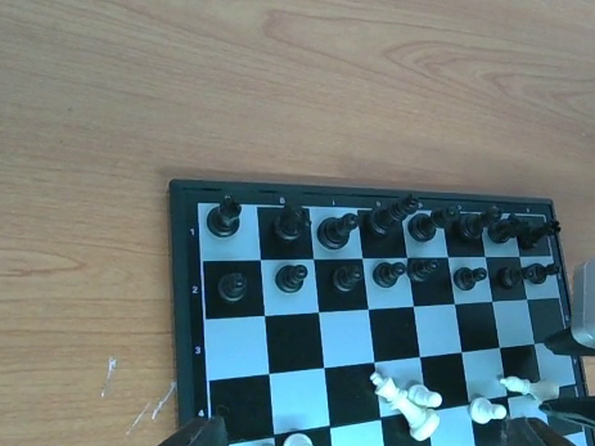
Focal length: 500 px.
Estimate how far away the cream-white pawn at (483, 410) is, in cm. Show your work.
True size ≈ 2.2 cm
Edge pixels: (469, 410), (505, 410)
Size in the image = 505 - 469 = 36 px
Distance = focal length * true size / size in the image = 500 * 2.2 / 36 = 30.6 cm
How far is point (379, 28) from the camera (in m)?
0.38
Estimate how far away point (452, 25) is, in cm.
41.1
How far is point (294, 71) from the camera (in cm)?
33.9
